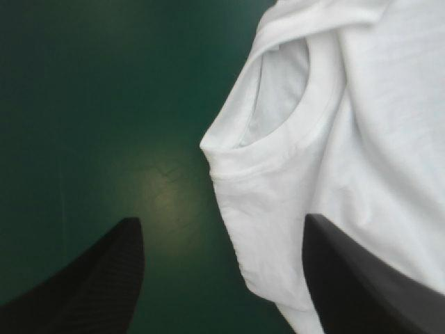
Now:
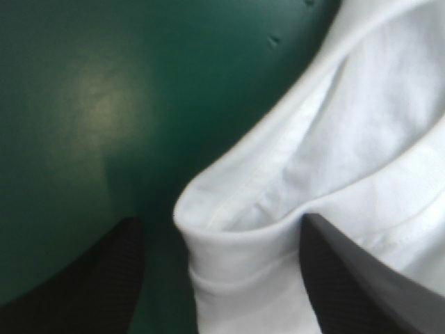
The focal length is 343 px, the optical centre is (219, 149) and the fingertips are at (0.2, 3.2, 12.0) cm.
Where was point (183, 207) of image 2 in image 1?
[204, 142]
